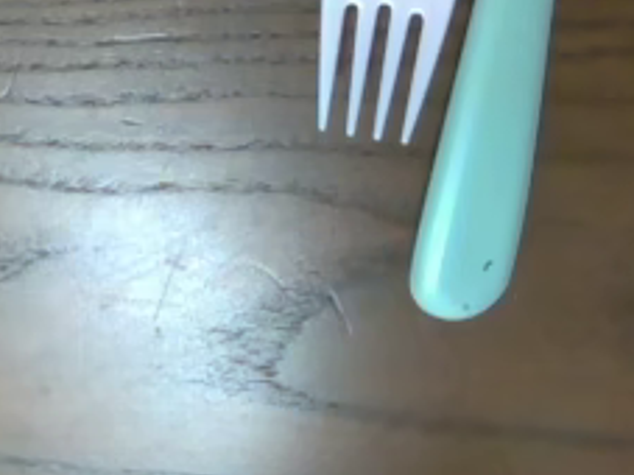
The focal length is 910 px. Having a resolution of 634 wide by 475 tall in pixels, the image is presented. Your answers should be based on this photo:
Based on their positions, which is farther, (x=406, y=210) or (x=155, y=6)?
(x=406, y=210)

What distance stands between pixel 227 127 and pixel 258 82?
12mm

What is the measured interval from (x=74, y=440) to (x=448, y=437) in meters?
0.089

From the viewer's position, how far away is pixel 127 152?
7.30 inches

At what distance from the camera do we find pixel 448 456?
0.732 feet

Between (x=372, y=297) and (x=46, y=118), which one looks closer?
(x=46, y=118)

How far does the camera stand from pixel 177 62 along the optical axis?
177mm

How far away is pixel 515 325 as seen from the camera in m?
0.207

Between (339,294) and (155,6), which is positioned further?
(339,294)

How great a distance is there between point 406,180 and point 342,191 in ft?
0.043

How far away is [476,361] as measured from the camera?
0.211 m

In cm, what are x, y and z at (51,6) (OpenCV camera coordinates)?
(-5.2, -4.5, 17.1)

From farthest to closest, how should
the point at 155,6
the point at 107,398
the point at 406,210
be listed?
1. the point at 107,398
2. the point at 406,210
3. the point at 155,6

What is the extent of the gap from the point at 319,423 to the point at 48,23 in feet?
0.363

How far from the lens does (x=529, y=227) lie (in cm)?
19.5

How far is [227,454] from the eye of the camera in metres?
0.223

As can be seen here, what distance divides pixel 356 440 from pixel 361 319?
33 mm

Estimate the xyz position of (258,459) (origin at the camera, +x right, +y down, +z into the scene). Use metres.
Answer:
(-0.015, 0.053, 0.224)

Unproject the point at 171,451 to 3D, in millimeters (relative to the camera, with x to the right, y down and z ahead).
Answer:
(-36, 51, 222)

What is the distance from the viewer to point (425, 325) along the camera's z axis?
20.6 cm

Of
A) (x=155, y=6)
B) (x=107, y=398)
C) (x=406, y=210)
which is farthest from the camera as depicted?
(x=107, y=398)

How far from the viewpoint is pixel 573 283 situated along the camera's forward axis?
20.2 cm
